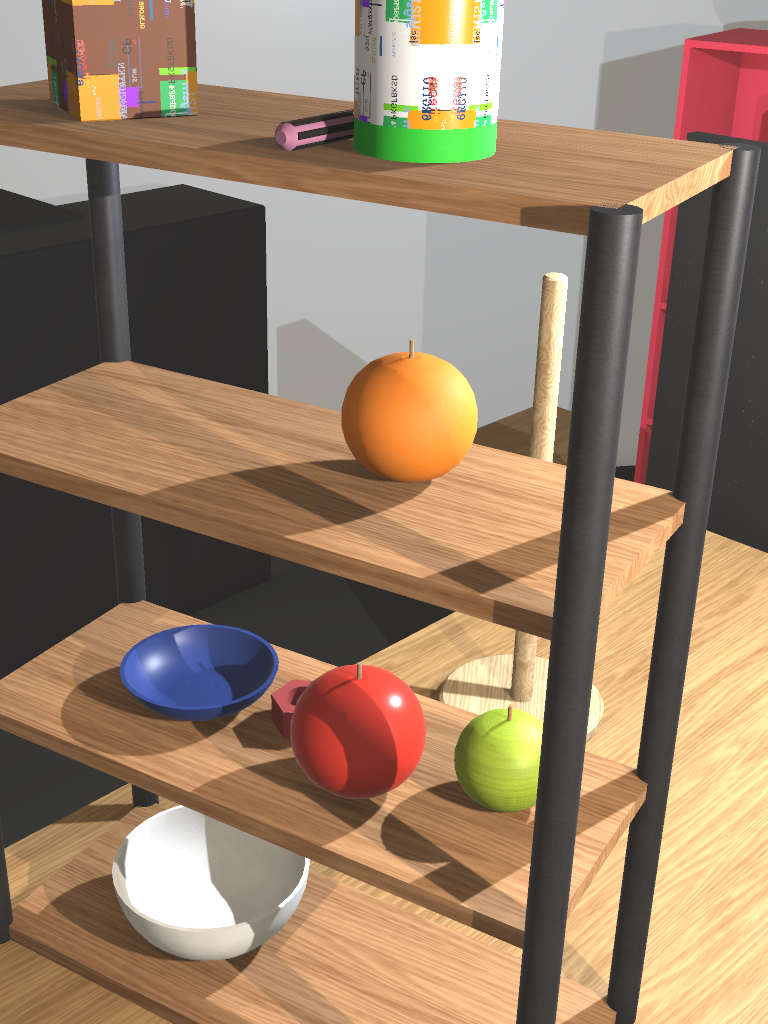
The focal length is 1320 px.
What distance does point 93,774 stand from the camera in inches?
89.76

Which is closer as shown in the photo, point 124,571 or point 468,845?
point 468,845

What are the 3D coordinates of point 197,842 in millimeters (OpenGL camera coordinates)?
(-142, -251, -1007)

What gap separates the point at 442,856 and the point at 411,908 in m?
0.274

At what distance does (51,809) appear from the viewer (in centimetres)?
219.3

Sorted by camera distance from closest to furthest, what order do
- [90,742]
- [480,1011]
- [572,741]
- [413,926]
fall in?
[572,741] → [90,742] → [480,1011] → [413,926]

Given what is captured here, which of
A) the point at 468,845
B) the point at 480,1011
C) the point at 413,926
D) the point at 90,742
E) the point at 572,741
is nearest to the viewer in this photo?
the point at 572,741

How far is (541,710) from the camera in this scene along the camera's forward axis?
1226mm

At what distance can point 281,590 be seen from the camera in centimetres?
287.7

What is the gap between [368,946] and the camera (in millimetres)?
954

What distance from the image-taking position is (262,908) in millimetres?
978

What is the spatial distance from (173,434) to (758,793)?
2.081ft

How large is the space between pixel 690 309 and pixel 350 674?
89.5 cm

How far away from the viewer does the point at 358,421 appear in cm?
72.1

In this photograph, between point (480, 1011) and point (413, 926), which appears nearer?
point (480, 1011)

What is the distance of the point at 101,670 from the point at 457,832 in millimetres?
291

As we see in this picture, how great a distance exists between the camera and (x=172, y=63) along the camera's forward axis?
68.8cm

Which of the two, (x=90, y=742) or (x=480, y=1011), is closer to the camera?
(x=90, y=742)

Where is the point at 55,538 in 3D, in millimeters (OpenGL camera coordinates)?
(-607, -49, -2449)

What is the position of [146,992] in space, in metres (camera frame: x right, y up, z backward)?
(-0.163, -0.330, -0.910)

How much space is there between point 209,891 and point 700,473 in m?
0.508

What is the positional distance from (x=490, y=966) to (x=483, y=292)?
2465mm

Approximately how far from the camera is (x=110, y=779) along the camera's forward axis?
2.268m
